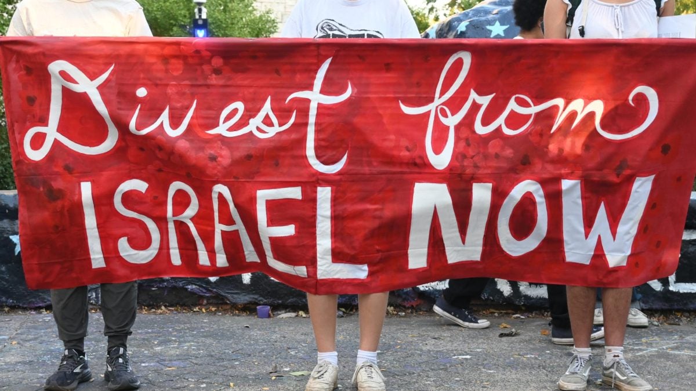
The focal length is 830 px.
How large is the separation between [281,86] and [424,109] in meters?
0.66

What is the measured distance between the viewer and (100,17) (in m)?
3.96

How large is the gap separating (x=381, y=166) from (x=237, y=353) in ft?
4.72

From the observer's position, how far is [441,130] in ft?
12.5

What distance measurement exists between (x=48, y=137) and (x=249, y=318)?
216 centimetres

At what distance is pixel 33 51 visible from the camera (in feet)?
12.3

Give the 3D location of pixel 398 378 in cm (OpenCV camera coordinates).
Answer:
(25, 89, 404)

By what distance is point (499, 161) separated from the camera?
3814 mm

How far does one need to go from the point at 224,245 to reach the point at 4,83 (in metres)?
1.24

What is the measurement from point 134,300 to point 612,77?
8.06ft

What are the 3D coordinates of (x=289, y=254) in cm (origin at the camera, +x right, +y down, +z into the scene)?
(-27, 27, 383)

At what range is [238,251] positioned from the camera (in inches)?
152

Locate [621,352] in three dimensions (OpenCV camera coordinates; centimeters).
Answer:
(127, 73, 387)

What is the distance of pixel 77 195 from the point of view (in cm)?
380

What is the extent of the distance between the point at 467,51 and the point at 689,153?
113cm

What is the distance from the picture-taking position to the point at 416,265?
12.6 feet

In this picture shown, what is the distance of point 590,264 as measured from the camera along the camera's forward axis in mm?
3822

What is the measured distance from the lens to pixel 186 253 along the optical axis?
12.7 ft
